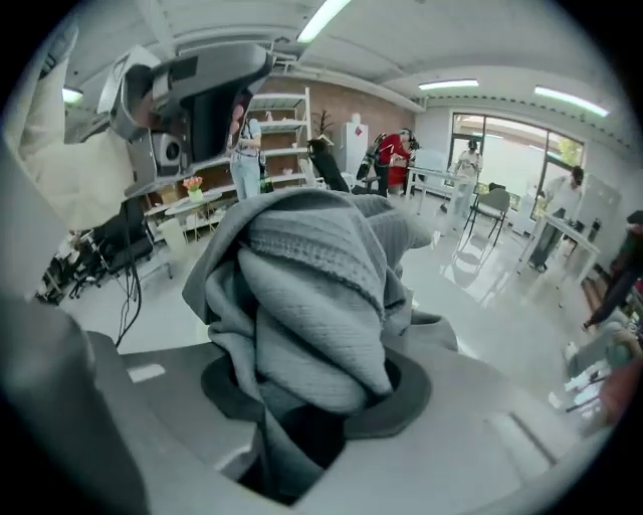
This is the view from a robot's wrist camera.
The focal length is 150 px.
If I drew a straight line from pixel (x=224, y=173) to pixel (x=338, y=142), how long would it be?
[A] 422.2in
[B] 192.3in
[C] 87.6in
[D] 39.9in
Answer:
C
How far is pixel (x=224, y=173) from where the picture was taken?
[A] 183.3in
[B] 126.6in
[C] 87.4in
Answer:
C
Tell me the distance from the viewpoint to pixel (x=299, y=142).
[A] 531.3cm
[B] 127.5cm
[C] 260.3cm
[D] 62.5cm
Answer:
C
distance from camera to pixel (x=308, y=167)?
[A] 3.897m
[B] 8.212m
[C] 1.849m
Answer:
C
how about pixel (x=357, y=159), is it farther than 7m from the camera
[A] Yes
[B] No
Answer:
B
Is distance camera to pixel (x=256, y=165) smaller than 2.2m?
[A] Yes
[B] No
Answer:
A
